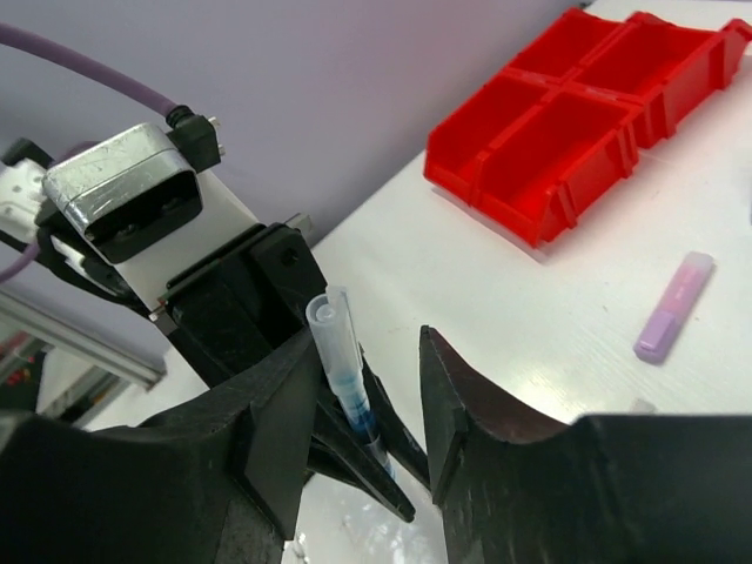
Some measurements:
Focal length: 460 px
Edge to edge, how wide is the purple marker @ (x=662, y=329)?
1) 1.5 inches 2) 1.0 inches
-> 2
The red tray @ (x=552, y=132) and the purple marker @ (x=662, y=329): distance?
1) 5.7 inches 2) 11.5 inches
-> 2
What distance separates the purple marker @ (x=662, y=329) from the camera?
1) 16.0 inches 2) 8.2 inches
-> 1
